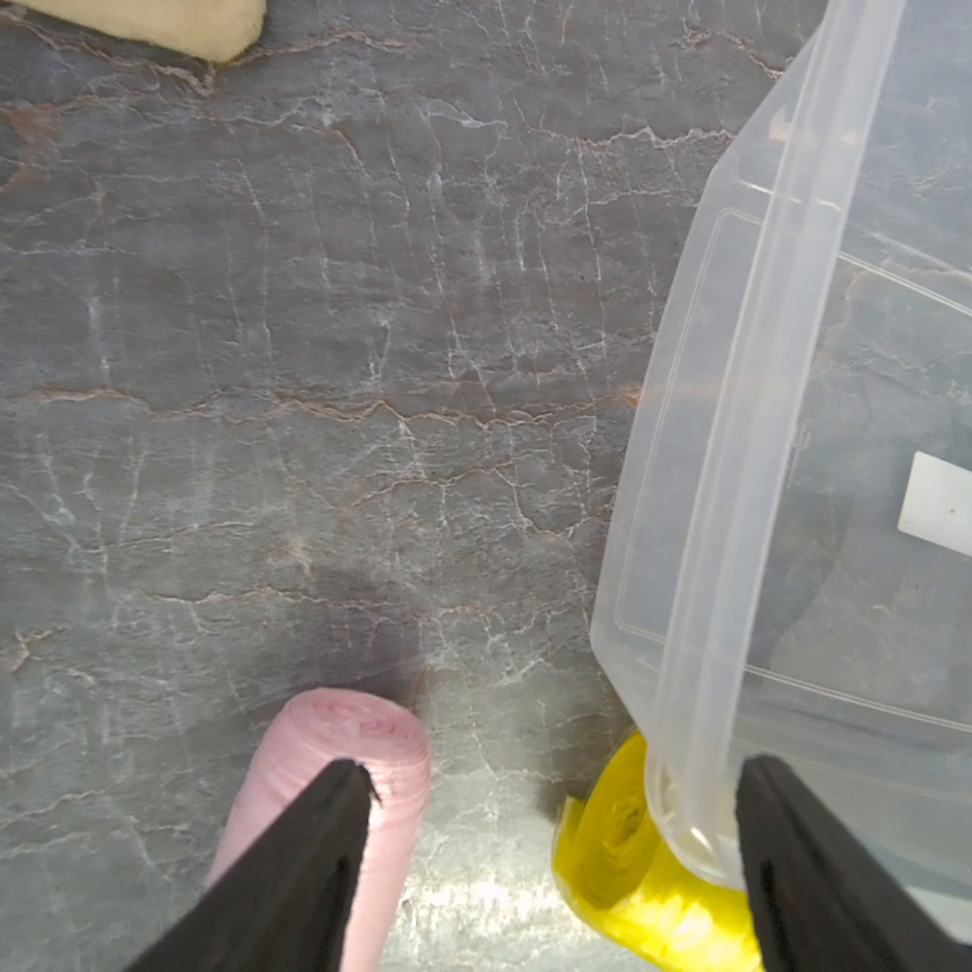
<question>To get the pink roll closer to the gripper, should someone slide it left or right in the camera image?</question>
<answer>Right</answer>
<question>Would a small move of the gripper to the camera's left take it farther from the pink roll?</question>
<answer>No</answer>
